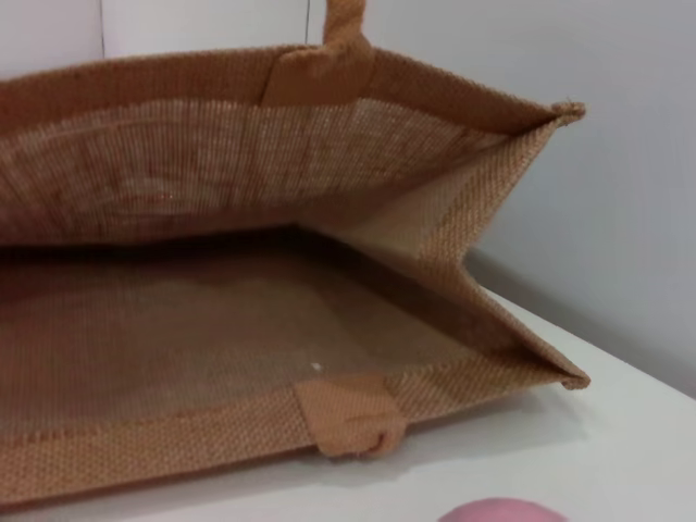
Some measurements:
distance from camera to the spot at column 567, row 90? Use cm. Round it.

38 centimetres.

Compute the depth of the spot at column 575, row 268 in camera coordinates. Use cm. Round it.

40 centimetres.

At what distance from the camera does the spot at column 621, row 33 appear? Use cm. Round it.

35 centimetres.

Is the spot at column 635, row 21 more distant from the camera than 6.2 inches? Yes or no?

Yes.

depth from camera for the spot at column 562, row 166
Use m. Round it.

0.39 metres.

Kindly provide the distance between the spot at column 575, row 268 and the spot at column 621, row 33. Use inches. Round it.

5 inches.

